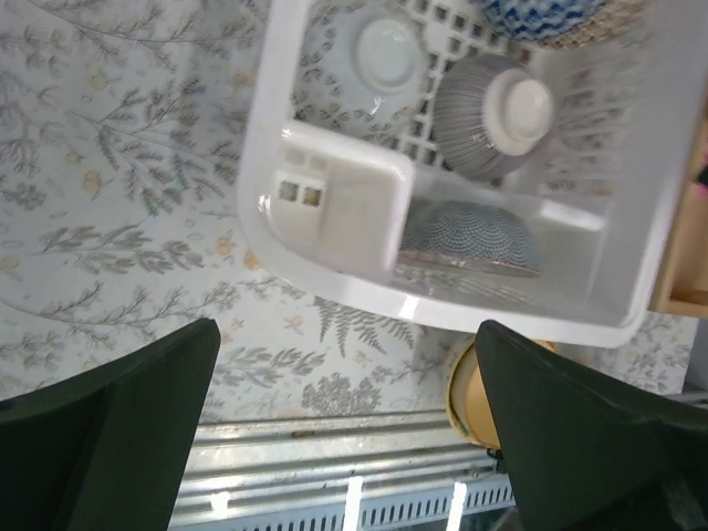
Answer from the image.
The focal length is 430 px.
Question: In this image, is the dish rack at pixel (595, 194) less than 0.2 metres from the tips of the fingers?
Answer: No

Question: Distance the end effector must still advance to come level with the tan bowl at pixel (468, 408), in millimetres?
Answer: About 66 millimetres

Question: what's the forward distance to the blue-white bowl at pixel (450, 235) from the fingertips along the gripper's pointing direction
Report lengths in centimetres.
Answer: About 12.9 centimetres

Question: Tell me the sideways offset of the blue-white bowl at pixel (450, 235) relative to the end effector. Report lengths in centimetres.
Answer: 6.9 centimetres right

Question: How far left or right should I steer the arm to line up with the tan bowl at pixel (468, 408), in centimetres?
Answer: 10.1 centimetres right

